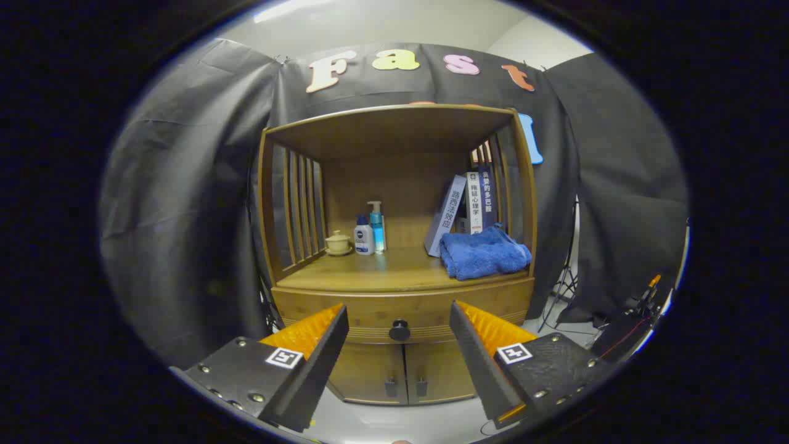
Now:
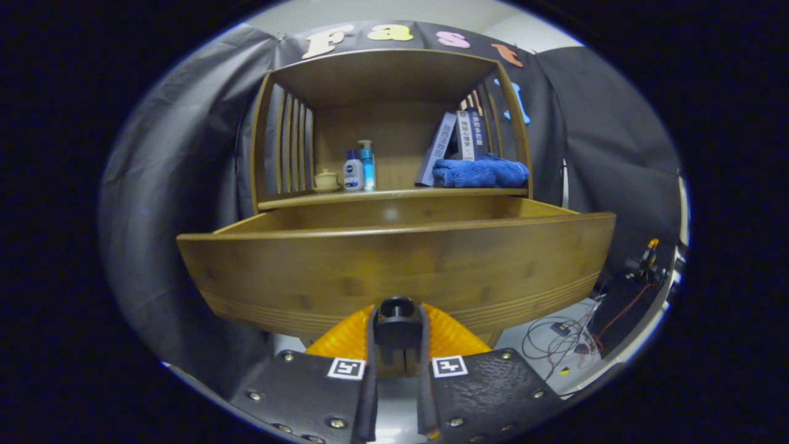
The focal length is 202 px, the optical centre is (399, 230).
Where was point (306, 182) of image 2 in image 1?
[318, 241]
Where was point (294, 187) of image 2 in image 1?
[307, 252]
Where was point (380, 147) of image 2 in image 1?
[389, 204]
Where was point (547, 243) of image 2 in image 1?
hidden
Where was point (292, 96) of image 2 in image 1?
[296, 153]
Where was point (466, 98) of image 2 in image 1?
[477, 148]
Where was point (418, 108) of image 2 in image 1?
[428, 160]
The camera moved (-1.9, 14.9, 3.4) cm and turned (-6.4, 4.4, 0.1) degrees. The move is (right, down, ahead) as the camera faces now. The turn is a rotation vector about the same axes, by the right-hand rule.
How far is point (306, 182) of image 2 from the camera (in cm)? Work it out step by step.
Same point in image 1: (318, 241)
Lens distortion: too large to triangulate
Estimated depth ≈ 56.2 cm
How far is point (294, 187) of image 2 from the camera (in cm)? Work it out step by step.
Same point in image 1: (307, 252)
Lens distortion: too large to triangulate
Estimated depth ≈ 49.3 cm
